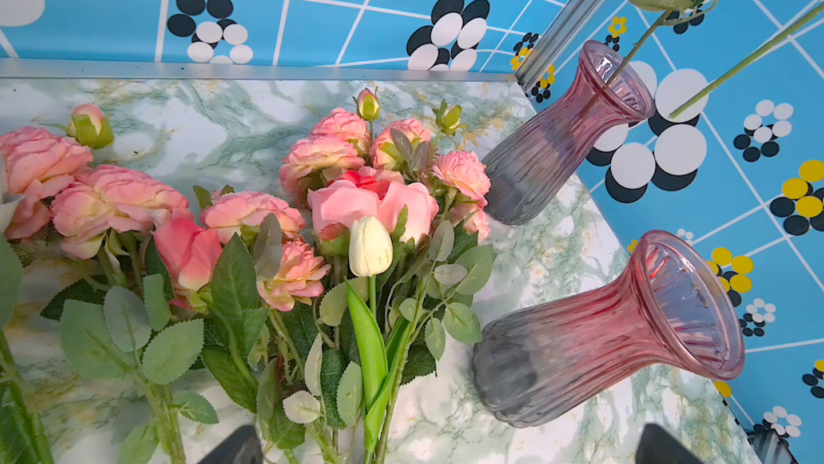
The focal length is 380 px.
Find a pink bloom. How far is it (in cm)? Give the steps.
Location: (303, 268)
Edges: (279, 268), (318, 295)
Span in the image = √((318 − 279)² + (295 − 268)²) = 47 px
True span ≈ 3.6 cm
Depth = focal length × true span / span in the image = 380 × 3.6 / 47 = 29.1 cm
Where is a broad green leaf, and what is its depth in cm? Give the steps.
Location: (169, 356)
Edges: (158, 333), (190, 365)
Span in the image = √((190 − 158)² + (365 − 333)²) = 45 px
True span ≈ 2.8 cm
Depth = focal length × true span / span in the image = 380 × 2.8 / 45 = 23.6 cm
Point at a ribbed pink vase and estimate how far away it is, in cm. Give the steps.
Location: (554, 352)
Edges: (474, 356), (726, 296)
Span in the image = √((726 − 474)² + (356 − 296)²) = 259 px
True span ≈ 21.5 cm
Depth = focal length × true span / span in the image = 380 × 21.5 / 259 = 31.5 cm
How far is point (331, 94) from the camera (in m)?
0.49
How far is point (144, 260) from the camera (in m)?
0.27
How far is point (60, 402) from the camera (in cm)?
24.1
